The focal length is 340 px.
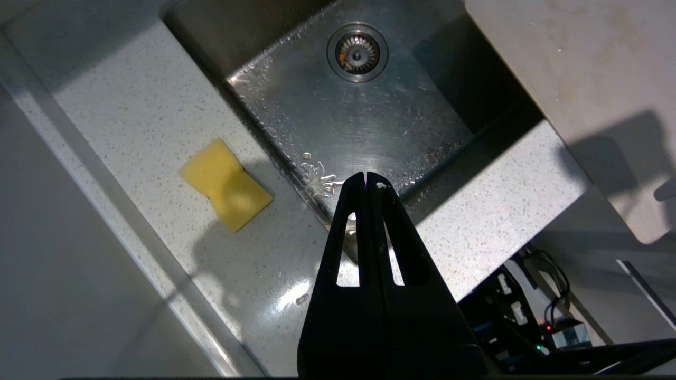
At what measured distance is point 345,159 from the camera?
25.52 inches

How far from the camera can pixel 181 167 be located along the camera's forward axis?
39.5 centimetres

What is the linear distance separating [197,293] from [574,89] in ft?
1.709

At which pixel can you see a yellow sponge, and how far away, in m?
(226, 185), 0.381 m

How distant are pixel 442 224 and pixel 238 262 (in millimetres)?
241

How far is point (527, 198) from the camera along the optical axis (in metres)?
0.411

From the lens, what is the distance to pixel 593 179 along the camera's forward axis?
16.53 inches

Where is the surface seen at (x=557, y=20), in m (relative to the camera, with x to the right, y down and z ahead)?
(0.284, -0.227, 0.442)

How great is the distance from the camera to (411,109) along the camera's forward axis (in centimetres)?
65.3

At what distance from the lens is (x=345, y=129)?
656 millimetres

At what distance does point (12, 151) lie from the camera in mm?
370

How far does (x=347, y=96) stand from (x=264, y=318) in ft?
1.475

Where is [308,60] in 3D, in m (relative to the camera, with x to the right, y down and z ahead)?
(-0.063, -0.261, 0.668)

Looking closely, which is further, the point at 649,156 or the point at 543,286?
the point at 543,286

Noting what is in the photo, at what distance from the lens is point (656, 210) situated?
1.381 feet

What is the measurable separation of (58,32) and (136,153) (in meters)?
0.193

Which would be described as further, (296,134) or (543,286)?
(543,286)

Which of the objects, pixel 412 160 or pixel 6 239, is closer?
pixel 6 239
